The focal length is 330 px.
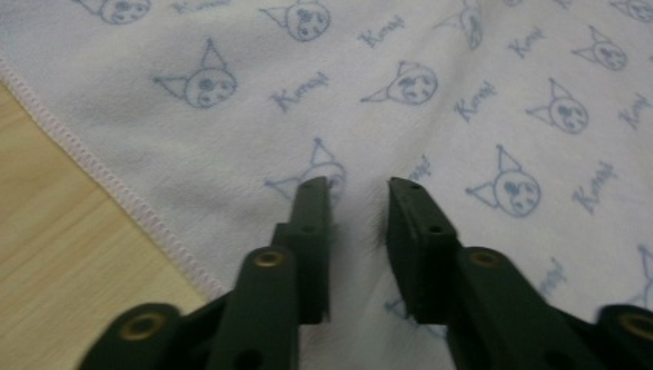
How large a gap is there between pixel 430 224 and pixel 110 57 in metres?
0.11

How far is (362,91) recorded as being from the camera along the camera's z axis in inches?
5.69

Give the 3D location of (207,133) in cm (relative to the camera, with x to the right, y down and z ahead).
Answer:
(-3.9, -1.7, 11.1)

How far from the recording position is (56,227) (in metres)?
0.10

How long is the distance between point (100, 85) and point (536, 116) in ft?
0.62

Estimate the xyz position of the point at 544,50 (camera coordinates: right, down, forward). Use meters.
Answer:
(0.127, -0.078, 0.191)

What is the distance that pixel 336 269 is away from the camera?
99 millimetres

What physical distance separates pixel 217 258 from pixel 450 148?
0.337 ft

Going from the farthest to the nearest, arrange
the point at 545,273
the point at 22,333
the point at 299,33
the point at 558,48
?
the point at 558,48 → the point at 299,33 → the point at 545,273 → the point at 22,333

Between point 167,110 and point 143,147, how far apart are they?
0.02 meters

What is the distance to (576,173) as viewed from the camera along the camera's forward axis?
6.03 inches

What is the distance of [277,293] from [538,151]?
0.15 metres

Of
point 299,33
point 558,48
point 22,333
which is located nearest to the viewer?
point 22,333

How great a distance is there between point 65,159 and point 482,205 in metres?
0.15

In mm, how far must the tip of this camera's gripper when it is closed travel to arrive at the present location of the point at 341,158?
18

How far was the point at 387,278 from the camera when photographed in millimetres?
99

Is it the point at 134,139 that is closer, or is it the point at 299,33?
the point at 134,139

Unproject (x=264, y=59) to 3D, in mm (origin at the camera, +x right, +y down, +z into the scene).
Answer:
(-25, -51, 136)

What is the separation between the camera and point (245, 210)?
9.9 cm

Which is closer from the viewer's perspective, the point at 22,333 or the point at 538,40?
the point at 22,333

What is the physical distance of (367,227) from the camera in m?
0.11

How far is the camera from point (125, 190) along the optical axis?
9.1 centimetres

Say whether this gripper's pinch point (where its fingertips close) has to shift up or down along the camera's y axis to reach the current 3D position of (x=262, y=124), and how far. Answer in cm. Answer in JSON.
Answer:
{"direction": "up", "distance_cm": 2.8}

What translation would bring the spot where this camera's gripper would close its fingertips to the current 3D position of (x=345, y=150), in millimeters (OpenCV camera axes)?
(-3, -19, 9)

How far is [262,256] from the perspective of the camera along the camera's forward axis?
7.0cm

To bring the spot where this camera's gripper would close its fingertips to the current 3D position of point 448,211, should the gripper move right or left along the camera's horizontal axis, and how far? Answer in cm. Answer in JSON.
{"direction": "right", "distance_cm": 3.5}
